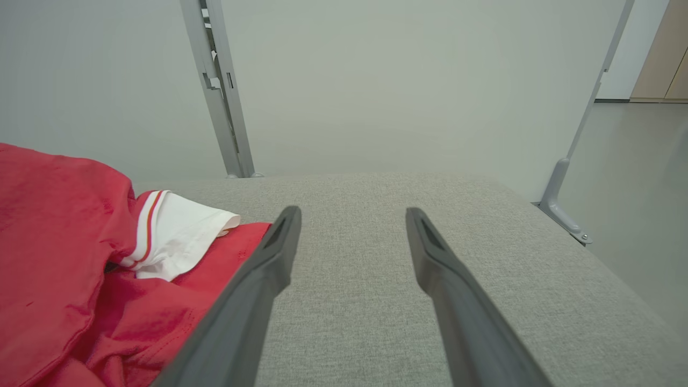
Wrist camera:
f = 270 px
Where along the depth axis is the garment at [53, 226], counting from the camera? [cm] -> Depth: 24.2 cm.
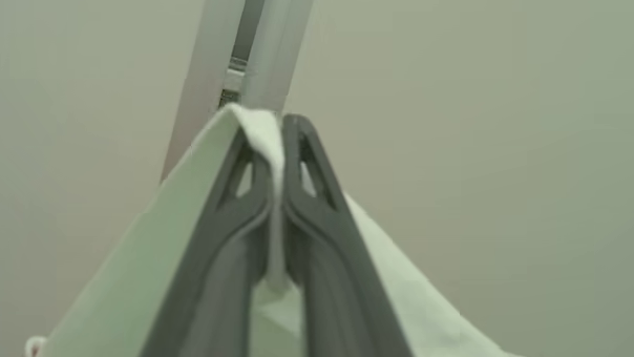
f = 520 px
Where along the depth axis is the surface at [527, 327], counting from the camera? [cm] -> Depth: 63.0 cm.
